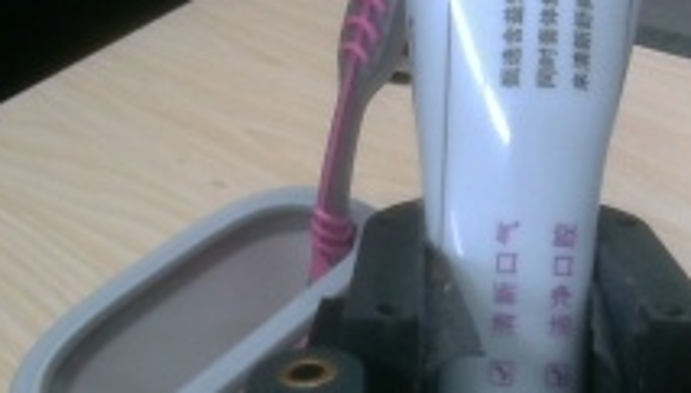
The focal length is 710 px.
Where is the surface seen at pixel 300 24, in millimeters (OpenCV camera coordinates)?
(-27, -110, 460)

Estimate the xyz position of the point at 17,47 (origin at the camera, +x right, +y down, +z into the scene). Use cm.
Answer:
(-23.9, -11.0, 55.5)

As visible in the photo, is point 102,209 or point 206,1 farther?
point 206,1

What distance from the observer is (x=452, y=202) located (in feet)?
0.282

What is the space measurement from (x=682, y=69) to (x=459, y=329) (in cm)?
32.6

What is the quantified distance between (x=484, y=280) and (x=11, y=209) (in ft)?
1.095

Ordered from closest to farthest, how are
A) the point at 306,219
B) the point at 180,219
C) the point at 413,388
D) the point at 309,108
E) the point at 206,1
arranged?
the point at 413,388, the point at 306,219, the point at 180,219, the point at 309,108, the point at 206,1

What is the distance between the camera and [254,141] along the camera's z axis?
14.72 inches

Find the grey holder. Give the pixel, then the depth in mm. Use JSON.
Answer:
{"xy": [82, 375], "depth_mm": 138}

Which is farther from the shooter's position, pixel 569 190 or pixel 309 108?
pixel 309 108

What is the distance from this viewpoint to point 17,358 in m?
0.293

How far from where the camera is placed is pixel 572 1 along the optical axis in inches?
3.13

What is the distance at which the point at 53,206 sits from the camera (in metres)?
0.362

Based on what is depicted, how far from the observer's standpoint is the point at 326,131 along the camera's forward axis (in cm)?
36.8

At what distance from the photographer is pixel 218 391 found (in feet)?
0.407

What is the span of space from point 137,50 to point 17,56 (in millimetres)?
142

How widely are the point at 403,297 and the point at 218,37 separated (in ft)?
1.348

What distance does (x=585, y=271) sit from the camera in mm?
84
